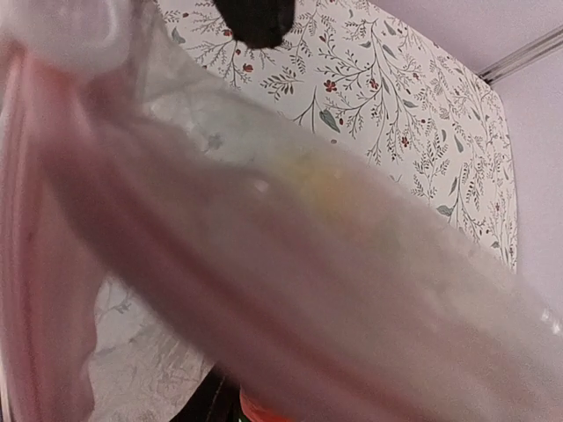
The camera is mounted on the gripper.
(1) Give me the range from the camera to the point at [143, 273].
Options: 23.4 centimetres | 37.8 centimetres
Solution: 23.4 centimetres
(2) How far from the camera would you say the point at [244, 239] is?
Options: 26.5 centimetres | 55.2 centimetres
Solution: 26.5 centimetres
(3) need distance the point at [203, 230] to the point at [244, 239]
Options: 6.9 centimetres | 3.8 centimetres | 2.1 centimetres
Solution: 3.8 centimetres
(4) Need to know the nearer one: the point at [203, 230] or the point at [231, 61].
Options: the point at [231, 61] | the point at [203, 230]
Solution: the point at [203, 230]
